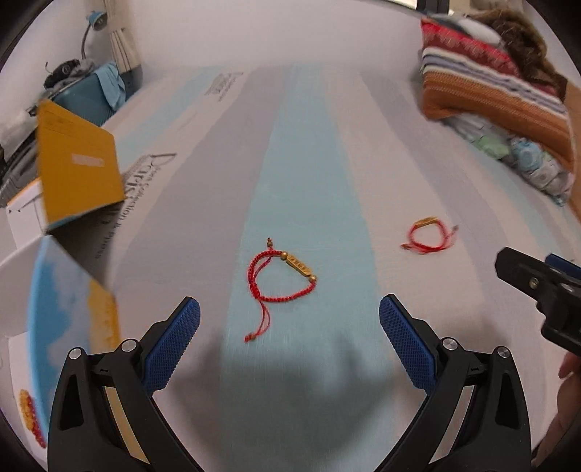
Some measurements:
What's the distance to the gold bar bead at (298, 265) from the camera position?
Maybe 8.7 inches.
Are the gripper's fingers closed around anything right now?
No, the black fingers are apart with nothing held between them.
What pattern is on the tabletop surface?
It has broad, soft stripes in muted pinkish grey and pale blue-green.
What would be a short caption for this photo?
Two cord bracelets on a table
